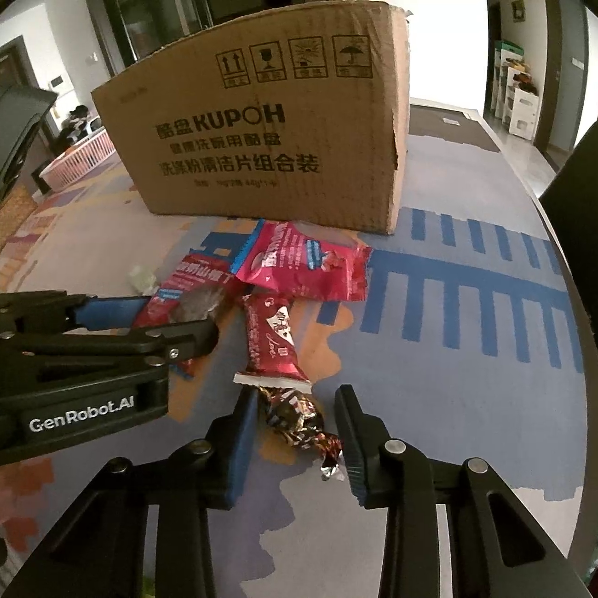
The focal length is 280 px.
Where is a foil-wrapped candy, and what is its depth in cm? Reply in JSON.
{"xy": [293, 416], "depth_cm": 10.5}
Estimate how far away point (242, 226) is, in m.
0.212
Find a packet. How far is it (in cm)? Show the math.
Location: (291, 258)
Edge pixels: (241, 250), (365, 269)
Size in the image = sqrt((365 - 241)^2 + (269 - 250)^2) = 125 px
Physical size ≈ 6.7 cm
Depth = focal length * physical size / size in the image = 280 * 6.7 / 125 = 15.0 cm
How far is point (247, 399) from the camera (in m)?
0.102
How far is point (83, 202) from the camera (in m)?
0.352
